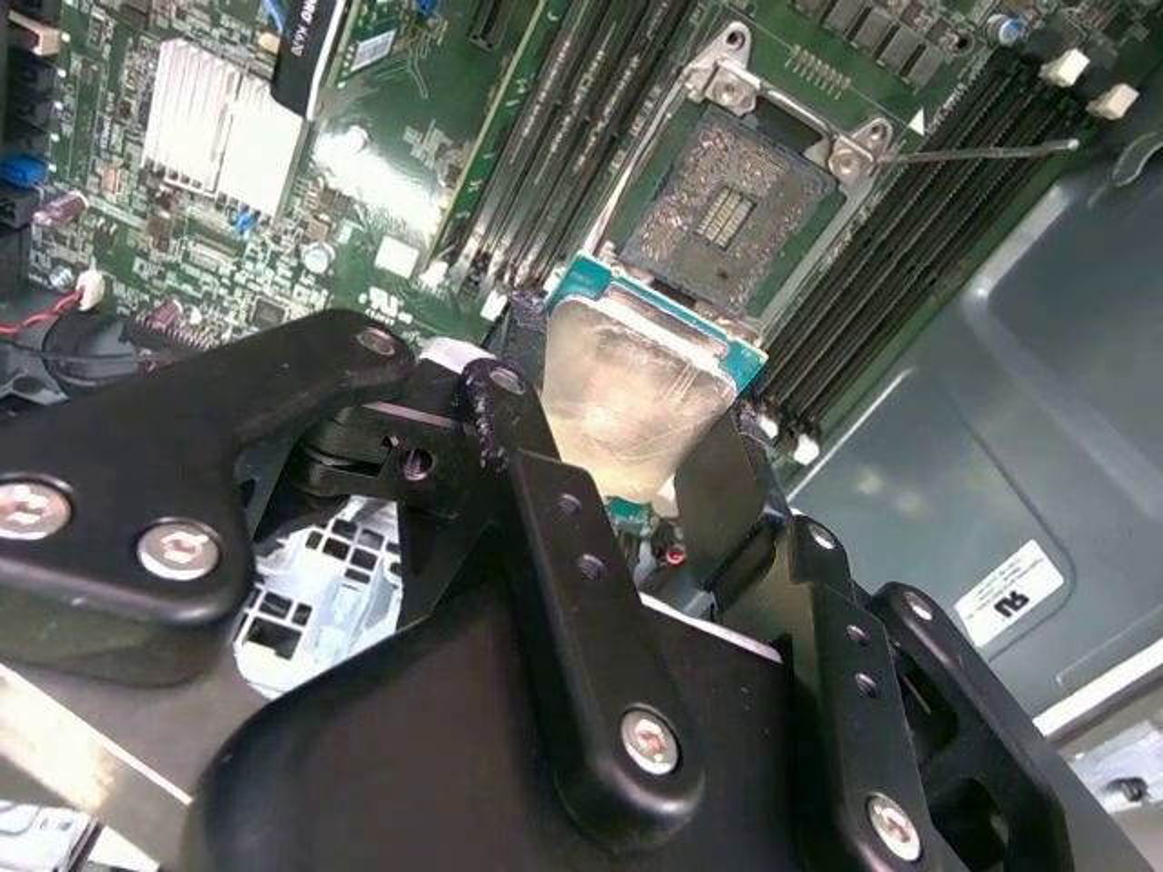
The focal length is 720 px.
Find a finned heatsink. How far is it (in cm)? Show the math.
Pixel: (220, 137)
Edges: (151, 104), (298, 150)
Span in pixels = √((298 - 151)² + (150 - 104)²) = 154 px
True span ≈ 4.6 cm
Distance from the camera = focal length × true span / span in pixels = 720 × 4.6 / 154 = 21.5 cm
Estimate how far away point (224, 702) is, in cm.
6.0
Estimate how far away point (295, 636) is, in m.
0.284
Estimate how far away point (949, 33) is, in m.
0.214
